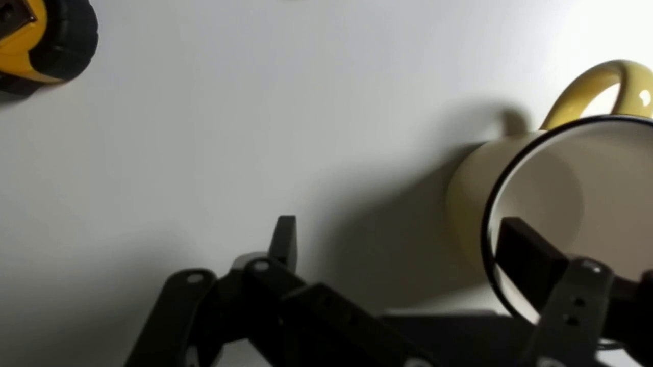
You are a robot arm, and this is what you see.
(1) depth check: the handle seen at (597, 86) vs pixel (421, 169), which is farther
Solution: The farther one is pixel (421, 169).
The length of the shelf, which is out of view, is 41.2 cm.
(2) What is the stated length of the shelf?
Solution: The stated length of the shelf is 41.2 cm.
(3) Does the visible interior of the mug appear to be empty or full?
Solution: It appears empty.
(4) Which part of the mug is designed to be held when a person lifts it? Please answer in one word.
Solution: Handle
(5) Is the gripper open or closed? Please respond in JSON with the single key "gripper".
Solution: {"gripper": "open"}
